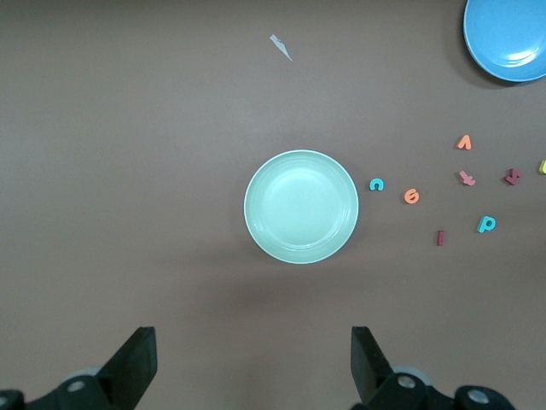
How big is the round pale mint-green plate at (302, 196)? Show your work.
True size ≈ 19.8 cm
Opposite edges: (301, 149), (301, 263)
Size in pixels = 263 − 149 = 114 px
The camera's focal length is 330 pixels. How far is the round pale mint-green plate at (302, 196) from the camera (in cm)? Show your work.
Depth = focal length × true size / size in pixels = 330 × 19.8 / 114 = 57.3 cm
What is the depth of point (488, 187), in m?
0.594
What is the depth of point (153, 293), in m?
0.611
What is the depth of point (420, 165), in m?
0.588
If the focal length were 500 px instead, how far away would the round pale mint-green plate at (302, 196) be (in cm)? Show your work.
Depth = focal length × true size / size in pixels = 500 × 19.8 / 114 = 86.8 cm
